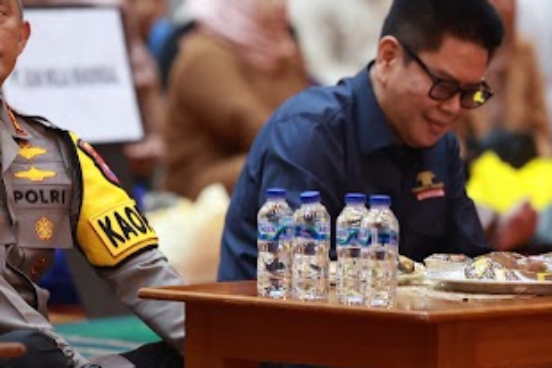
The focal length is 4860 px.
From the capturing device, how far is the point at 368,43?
24576 mm

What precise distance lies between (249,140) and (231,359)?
9048mm

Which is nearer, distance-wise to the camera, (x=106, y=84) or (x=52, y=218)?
(x=52, y=218)

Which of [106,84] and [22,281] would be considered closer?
[22,281]

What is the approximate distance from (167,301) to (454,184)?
64.1 inches

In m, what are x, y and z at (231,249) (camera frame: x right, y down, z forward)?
(-0.11, 0.16, 11.87)

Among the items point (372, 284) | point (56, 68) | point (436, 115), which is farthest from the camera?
point (56, 68)

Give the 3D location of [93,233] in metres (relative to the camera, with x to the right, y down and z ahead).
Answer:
(-0.41, 0.11, 10.81)

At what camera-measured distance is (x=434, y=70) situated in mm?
11447

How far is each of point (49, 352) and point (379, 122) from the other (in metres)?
1.86

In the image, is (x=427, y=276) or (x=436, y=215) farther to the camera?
(x=436, y=215)

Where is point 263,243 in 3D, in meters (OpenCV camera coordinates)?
(-0.03, 0.12, 10.11)

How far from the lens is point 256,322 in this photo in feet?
32.8

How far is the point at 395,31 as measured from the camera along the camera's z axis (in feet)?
38.1

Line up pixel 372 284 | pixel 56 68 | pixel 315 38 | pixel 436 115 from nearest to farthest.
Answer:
pixel 372 284 < pixel 436 115 < pixel 56 68 < pixel 315 38

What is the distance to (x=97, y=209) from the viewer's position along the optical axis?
10.8 meters

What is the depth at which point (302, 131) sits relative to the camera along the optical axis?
11.7m

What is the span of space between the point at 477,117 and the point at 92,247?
10168 millimetres

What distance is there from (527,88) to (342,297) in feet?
38.3

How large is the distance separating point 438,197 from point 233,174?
6.95 meters

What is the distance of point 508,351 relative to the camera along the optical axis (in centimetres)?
960

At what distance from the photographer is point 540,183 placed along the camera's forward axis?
63.8 feet

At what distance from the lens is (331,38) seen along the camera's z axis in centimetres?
2476
